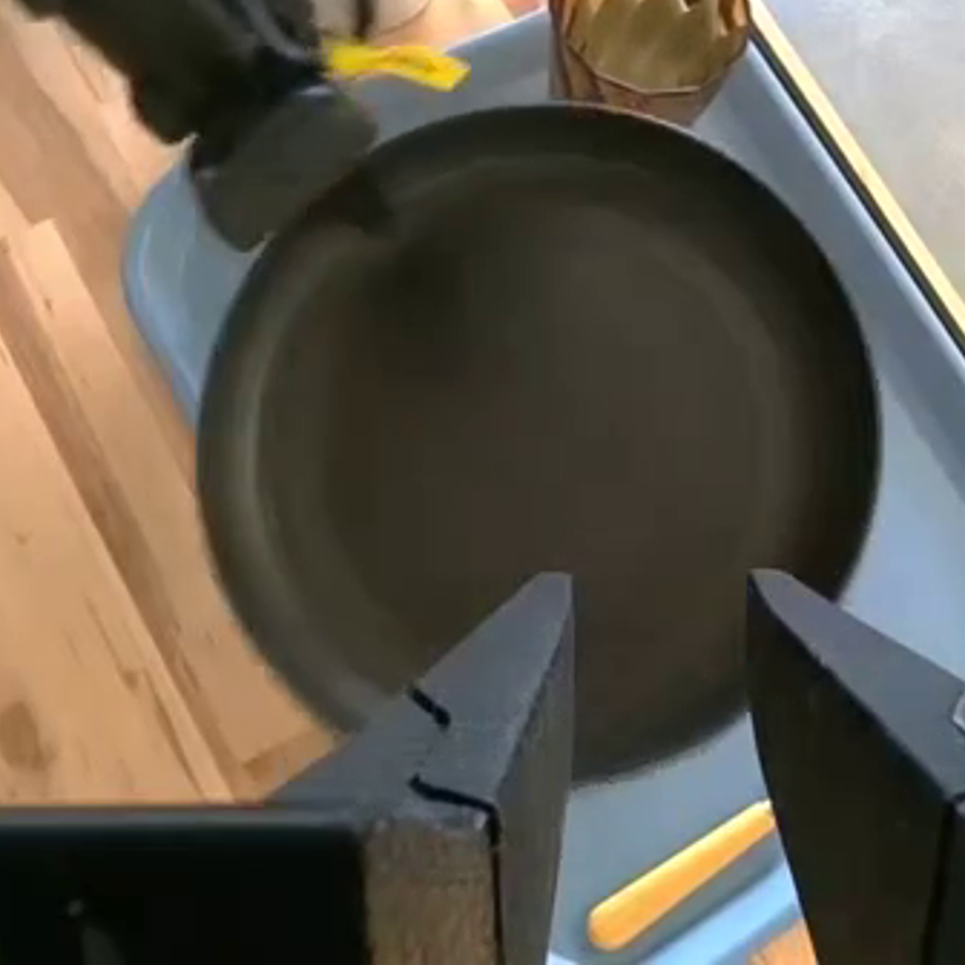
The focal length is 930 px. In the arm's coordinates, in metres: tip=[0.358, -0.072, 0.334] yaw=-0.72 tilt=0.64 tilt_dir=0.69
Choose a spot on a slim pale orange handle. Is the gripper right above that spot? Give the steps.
Slim pale orange handle: pixel (630, 911)
Spot straight below the gripper: (520, 687)
Error right in the picture ≈ 0.051 m
Error up in the picture ≈ -0.098 m
Picture right, in the arm's axes = (cos(yaw), sin(yaw)) = (cos(-0.72), sin(-0.72)) = (0.752, -0.659)
Picture up, in the arm's axes = (-sin(yaw), cos(yaw)) = (0.659, 0.752)
Move = error right × picture right + error up × picture up = 0.051 × (0.752, -0.659) + (-0.098) × (0.659, 0.752) = (-0.026, -0.107) m
Goal = tip + move = (0.358, -0.072) + (-0.026, -0.107) = (0.332, -0.179) m
Length of the move = √((-0.026)² + (-0.107)²) = 0.110 m
Lined up (within 0.02 m)? 0.110 ≥ 0.02, so no
